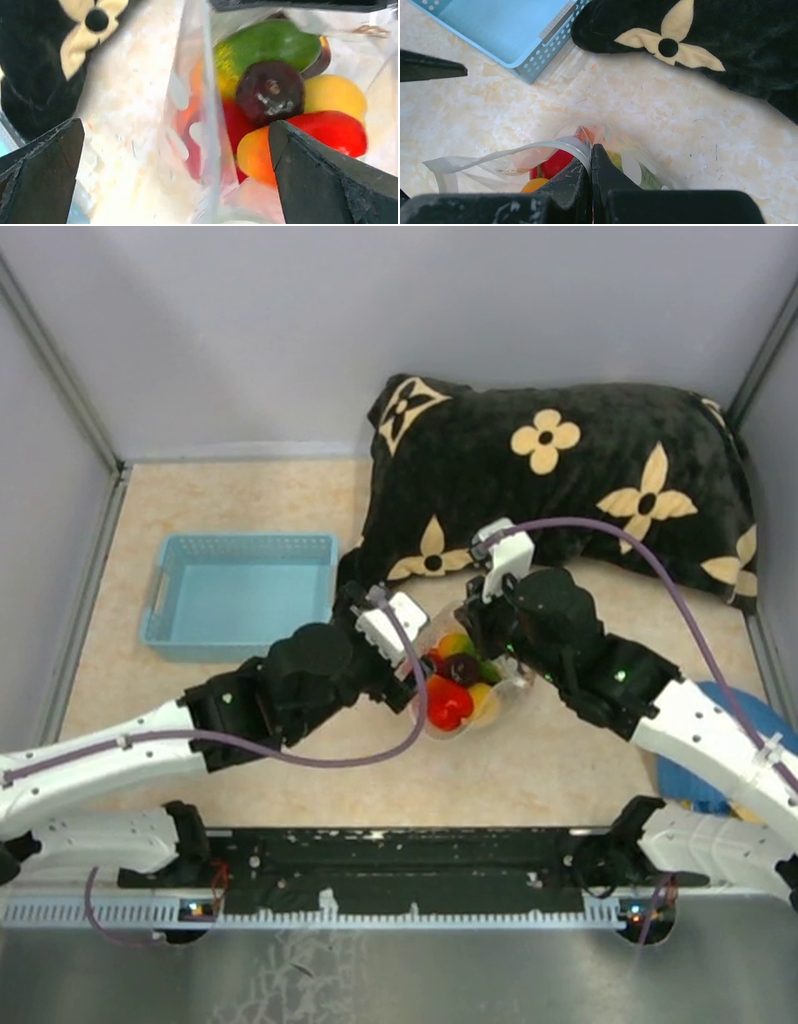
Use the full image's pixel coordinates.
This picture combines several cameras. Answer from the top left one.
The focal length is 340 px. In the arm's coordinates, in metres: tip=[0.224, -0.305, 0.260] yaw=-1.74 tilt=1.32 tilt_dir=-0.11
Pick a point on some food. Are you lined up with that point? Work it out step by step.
Food: pixel (275, 89)
Spot straight below the gripper: (232, 198)
Offset right in the image ≈ 0.048 m
Offset up in the image ≈ 0.050 m
Image right, in the arm's axes = (cos(yaw), sin(yaw)) = (cos(-1.74), sin(-1.74)) = (-0.168, -0.986)
Image up, in the arm's axes = (-sin(yaw), cos(yaw)) = (0.986, -0.168)
Move = offset right * image right + offset up * image up = 0.048 * (-0.168, -0.986) + 0.050 * (0.986, -0.168) = (0.041, -0.056) m
Goal = tip + move = (0.224, -0.305) + (0.041, -0.056) = (0.265, -0.361) m
Length of the move = sqrt(0.041^2 + (-0.056)^2) = 0.069 m
Lined up (within 0.02 m)? 0.069 >= 0.02, so no
